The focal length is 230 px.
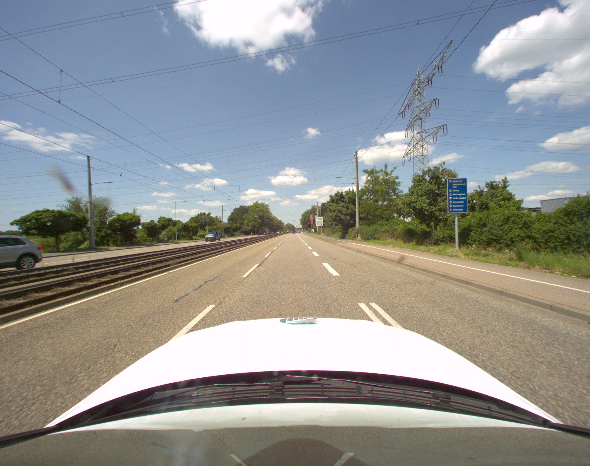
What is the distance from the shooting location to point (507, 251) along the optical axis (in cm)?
1104

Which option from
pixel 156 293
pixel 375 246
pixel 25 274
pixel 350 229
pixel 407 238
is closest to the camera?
pixel 156 293

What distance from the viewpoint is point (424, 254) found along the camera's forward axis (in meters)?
12.3

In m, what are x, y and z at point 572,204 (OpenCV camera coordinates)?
(10.68, -1.09, 8.79)

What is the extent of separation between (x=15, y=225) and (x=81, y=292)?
27619 millimetres

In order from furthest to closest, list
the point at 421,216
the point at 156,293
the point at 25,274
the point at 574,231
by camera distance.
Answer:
the point at 421,216 > the point at 25,274 > the point at 574,231 > the point at 156,293

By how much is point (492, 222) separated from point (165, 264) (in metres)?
16.4

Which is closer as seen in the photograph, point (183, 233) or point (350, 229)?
point (350, 229)

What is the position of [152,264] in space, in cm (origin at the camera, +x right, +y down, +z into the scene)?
(-763, 168, 1234)

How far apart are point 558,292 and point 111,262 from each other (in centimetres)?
1847

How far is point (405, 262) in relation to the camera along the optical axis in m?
9.93

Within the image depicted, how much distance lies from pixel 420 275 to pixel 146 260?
46.0ft

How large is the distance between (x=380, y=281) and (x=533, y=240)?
29.7ft

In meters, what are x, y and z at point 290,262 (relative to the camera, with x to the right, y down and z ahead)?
(-0.19, 1.42, 11.20)

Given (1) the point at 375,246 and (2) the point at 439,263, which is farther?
(1) the point at 375,246

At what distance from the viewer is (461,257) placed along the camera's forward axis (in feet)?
35.1

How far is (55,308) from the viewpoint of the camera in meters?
4.86

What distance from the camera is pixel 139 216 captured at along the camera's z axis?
1361 inches

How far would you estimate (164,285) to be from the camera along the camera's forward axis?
6.83m

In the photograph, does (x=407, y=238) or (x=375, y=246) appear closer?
(x=375, y=246)

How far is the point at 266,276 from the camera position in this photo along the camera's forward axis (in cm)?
785

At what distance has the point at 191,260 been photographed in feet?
45.3

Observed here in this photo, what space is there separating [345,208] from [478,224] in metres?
23.6
